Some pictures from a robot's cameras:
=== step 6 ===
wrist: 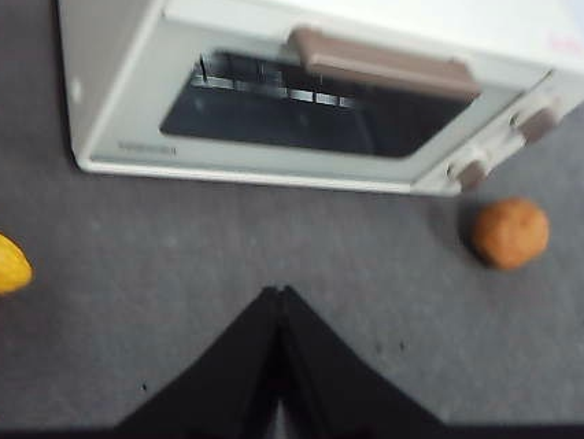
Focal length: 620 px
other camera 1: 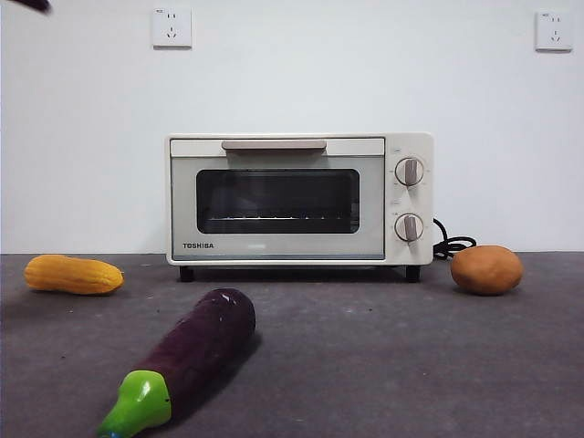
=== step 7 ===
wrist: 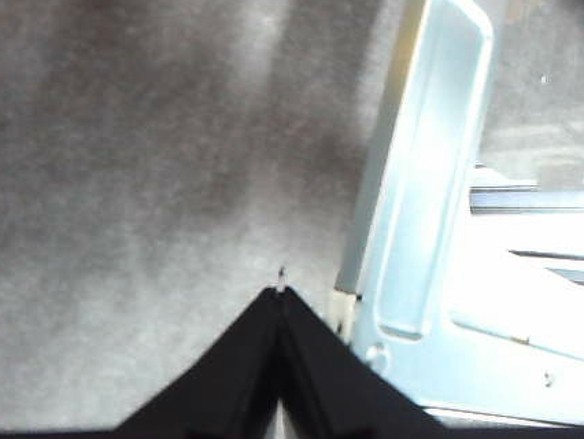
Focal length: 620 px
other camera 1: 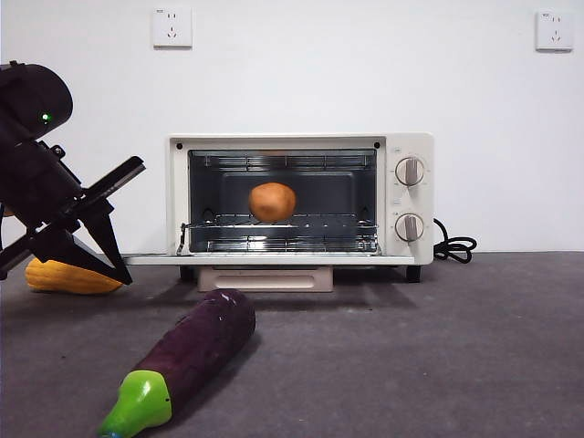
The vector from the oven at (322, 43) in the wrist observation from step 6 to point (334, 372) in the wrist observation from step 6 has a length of 275 millimetres.
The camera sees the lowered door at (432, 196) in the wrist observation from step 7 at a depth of 134 millimetres.
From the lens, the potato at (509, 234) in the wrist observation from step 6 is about 577 millimetres away.
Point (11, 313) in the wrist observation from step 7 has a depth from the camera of 133 millimetres.
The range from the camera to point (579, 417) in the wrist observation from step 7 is 190 millimetres.
